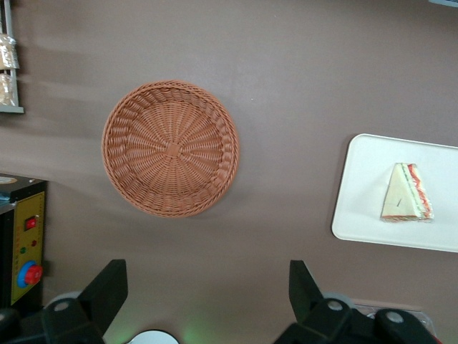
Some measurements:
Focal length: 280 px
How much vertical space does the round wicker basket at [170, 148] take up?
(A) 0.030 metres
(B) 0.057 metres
(B)
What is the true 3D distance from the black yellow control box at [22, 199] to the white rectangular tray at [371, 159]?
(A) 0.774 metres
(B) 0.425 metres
(A)
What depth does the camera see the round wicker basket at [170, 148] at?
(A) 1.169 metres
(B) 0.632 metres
(B)
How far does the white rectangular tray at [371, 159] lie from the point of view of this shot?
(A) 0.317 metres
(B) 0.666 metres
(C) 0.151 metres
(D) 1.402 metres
(B)
